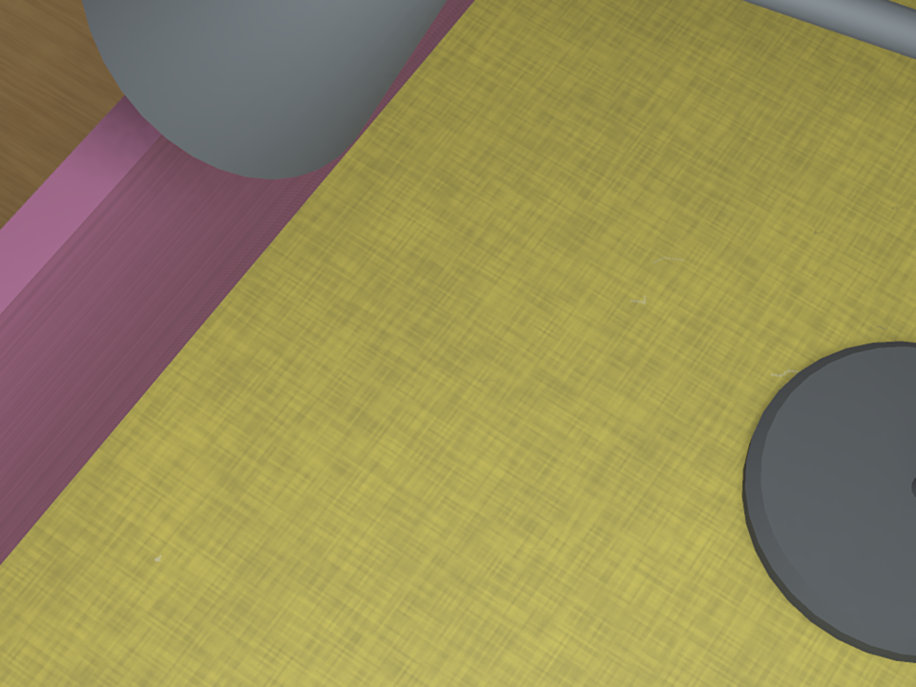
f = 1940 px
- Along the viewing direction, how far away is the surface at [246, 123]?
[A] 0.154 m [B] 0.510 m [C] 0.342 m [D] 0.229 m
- [B]
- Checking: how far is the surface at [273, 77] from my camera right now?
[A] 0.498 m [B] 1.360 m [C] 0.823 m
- [A]
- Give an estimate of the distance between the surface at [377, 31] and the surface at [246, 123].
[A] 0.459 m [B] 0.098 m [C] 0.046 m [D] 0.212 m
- [C]
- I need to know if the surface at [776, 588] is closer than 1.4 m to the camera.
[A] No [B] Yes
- [B]
